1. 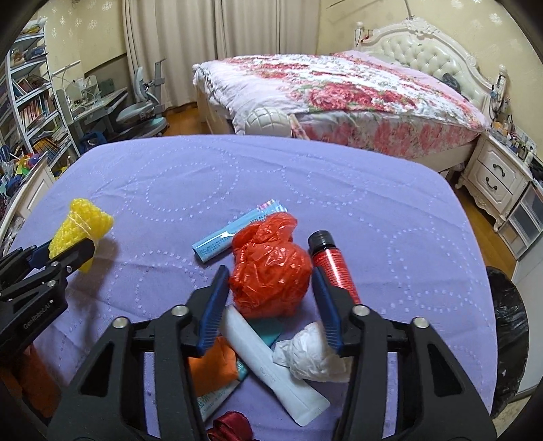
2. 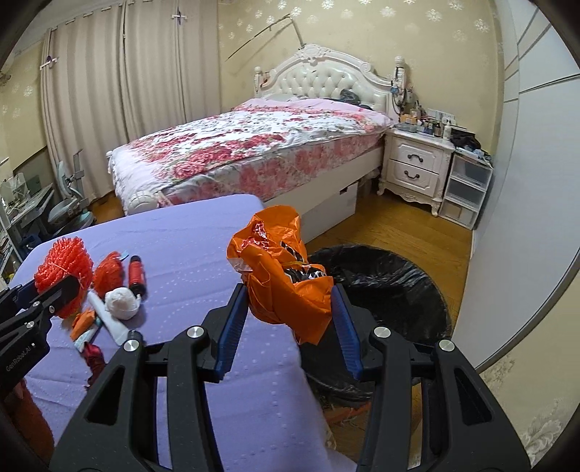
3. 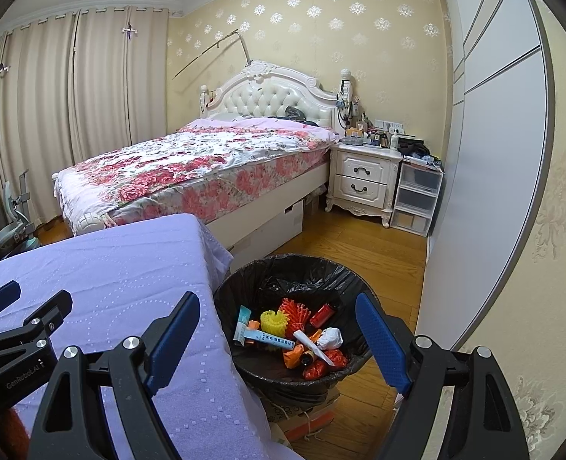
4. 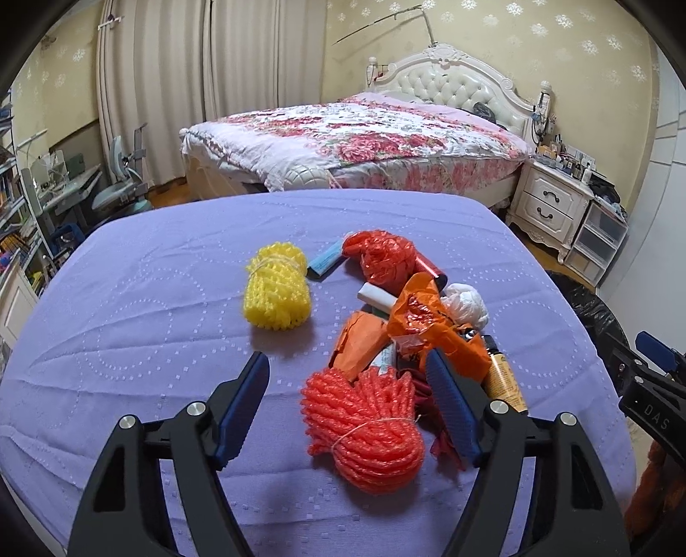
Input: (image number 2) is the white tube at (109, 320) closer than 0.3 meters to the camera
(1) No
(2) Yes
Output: (2) Yes
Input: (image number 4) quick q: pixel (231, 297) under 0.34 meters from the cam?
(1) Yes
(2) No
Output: (1) Yes
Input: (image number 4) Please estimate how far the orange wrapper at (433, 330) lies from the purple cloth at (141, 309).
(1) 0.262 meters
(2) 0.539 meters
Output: (1) 0.262 meters
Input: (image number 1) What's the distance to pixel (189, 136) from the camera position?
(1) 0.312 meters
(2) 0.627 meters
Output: (1) 0.312 meters
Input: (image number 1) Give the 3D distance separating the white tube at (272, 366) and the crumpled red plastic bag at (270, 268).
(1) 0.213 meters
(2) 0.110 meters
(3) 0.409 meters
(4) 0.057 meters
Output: (4) 0.057 meters
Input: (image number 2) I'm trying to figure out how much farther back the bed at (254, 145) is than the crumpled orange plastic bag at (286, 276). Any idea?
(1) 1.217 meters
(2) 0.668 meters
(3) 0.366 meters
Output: (2) 0.668 meters
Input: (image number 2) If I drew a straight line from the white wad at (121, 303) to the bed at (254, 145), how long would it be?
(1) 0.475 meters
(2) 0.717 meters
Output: (2) 0.717 meters
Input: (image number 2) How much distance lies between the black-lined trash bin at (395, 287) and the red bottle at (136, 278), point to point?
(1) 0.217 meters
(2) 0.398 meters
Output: (2) 0.398 meters
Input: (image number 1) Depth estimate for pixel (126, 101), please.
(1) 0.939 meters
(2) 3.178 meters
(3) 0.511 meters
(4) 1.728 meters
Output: (4) 1.728 meters
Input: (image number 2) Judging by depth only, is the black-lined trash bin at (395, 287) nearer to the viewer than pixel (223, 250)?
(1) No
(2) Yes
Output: (1) No
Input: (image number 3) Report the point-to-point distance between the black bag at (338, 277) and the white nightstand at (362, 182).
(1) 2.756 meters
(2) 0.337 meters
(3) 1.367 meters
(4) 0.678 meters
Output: (3) 1.367 meters
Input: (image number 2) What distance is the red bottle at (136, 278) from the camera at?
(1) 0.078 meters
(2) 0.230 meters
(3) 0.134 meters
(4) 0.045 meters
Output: (2) 0.230 meters
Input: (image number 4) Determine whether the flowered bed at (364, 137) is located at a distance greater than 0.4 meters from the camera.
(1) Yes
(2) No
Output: (1) Yes
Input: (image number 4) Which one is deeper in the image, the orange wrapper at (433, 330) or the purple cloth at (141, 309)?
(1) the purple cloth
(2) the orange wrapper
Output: (1) the purple cloth
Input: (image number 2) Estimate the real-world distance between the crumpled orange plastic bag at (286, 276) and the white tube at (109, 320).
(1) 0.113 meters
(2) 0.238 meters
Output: (2) 0.238 meters
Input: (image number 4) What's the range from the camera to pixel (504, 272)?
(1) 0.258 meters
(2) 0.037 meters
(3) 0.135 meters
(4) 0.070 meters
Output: (1) 0.258 meters
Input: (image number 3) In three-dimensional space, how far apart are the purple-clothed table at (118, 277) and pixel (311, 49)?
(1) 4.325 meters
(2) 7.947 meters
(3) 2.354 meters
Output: (3) 2.354 meters
